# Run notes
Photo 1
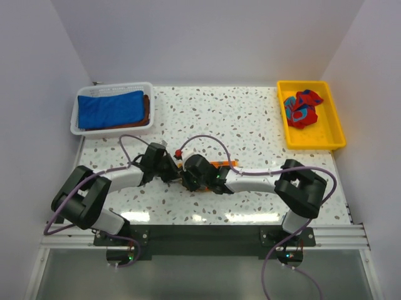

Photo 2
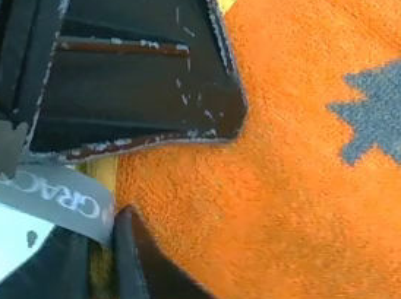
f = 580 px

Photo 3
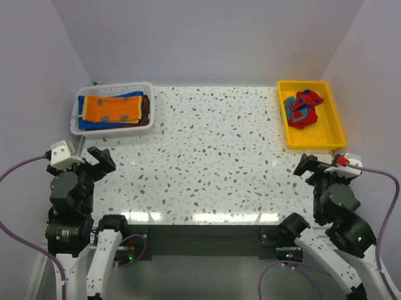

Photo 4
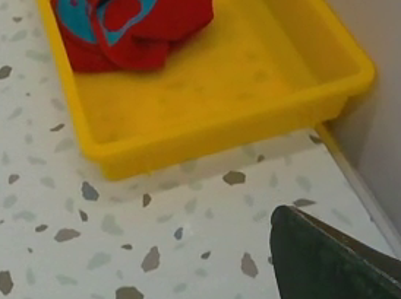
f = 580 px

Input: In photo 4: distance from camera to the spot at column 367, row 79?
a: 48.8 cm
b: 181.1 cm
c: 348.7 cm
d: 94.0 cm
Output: a
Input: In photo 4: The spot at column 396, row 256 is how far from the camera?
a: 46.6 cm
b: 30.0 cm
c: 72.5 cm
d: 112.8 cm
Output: a
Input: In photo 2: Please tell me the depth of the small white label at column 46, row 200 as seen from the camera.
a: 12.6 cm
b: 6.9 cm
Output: a
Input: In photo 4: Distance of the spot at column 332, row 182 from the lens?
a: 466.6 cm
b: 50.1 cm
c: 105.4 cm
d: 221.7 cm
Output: b
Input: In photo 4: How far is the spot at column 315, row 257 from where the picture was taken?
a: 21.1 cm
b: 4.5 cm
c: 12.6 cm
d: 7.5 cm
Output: c
